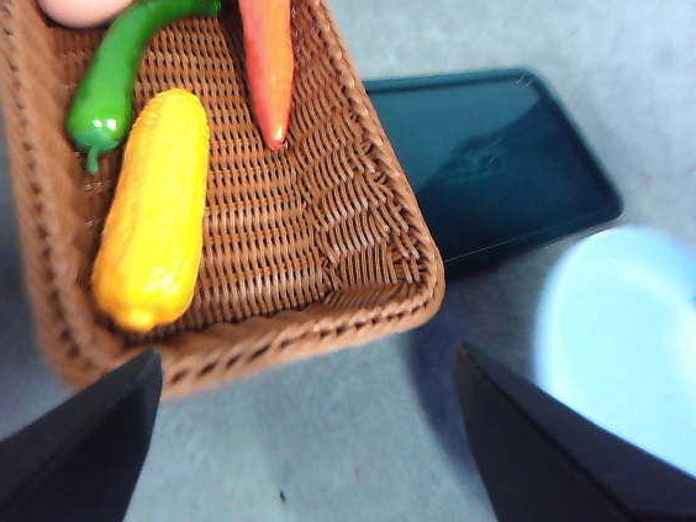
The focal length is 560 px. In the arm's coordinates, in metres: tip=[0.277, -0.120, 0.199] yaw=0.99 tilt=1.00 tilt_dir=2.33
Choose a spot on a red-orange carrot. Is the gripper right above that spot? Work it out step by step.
Red-orange carrot: pixel (263, 27)
Where the gripper would land: (182, 496)
Error right in the image ≈ 0.007 m
Error up in the image ≈ 0.257 m
Image right, in the arm's axes = (cos(yaw), sin(yaw)) = (cos(0.99), sin(0.99)) = (0.549, 0.836)
Image up, in the arm's axes = (-sin(yaw), cos(yaw)) = (-0.836, 0.549)
Move = error right × image right + error up × image up = 0.007 × (0.549, 0.836) + 0.257 × (-0.836, 0.549) = (-0.211, 0.147) m
New position = tip + move = (0.277, -0.120) + (-0.211, 0.147) = (0.066, 0.027) m
Length of the move = √((-0.211)² + 0.147²) = 0.257 m
Lined up (within 0.02 m)? 0.257 ≥ 0.02, so no
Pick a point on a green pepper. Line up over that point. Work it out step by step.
Green pepper: pixel (116, 72)
Where the gripper would land: (182, 496)
Error right in the image ≈ -0.070 m
Error up in the image ≈ 0.198 m
Image right, in the arm's axes = (cos(yaw), sin(yaw)) = (cos(0.99), sin(0.99)) = (0.549, 0.836)
Image up, in the arm's axes = (-sin(yaw), cos(yaw)) = (-0.836, 0.549)
Move = error right × image right + error up × image up = -0.070 × (0.549, 0.836) + 0.198 × (-0.836, 0.549) = (-0.204, 0.050) m
New position = tip + move = (0.277, -0.120) + (-0.204, 0.050) = (0.073, -0.070) m
Length of the move = √((-0.204)² + 0.050²) = 0.210 m
Lined up before the move (within 0.02 m)? 0.210 ≥ 0.02, so no
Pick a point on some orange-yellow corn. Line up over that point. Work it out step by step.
Orange-yellow corn: pixel (153, 206)
Where the gripper would land: (182, 496)
Error right in the image ≈ -0.038 m
Error up in the image ≈ 0.110 m
Image right, in the arm's axes = (cos(yaw), sin(yaw)) = (cos(0.99), sin(0.99)) = (0.549, 0.836)
Image up, in the arm's axes = (-sin(yaw), cos(yaw)) = (-0.836, 0.549)
Move = error right × image right + error up × image up = -0.038 × (0.549, 0.836) + 0.110 × (-0.836, 0.549) = (-0.113, 0.029) m
New position = tip + move = (0.277, -0.120) + (-0.113, 0.029) = (0.164, -0.091) m
Length of the move = √((-0.113)² + 0.029²) = 0.117 m
Lined up before the move (within 0.02 m)? 0.117 ≥ 0.02, so no
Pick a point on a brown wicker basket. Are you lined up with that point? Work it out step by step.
Brown wicker basket: pixel (321, 321)
Where the gripper would land: (182, 496)
Error right in the image ≈ 0.044 m
Error up in the image ≈ 0.064 m
Image right, in the arm's axes = (cos(yaw), sin(yaw)) = (cos(0.99), sin(0.99)) = (0.549, 0.836)
Image up, in the arm's axes = (-sin(yaw), cos(yaw)) = (-0.836, 0.549)
Move = error right × image right + error up × image up = 0.044 × (0.549, 0.836) + 0.064 × (-0.836, 0.549) = (-0.029, 0.072) m
New position = tip + move = (0.277, -0.120) + (-0.029, 0.072) = (0.248, -0.048) m
Length of the move = √((-0.029)² + 0.072²) = 0.078 m
Lined up (within 0.02 m)? 0.078 ≥ 0.02, so no
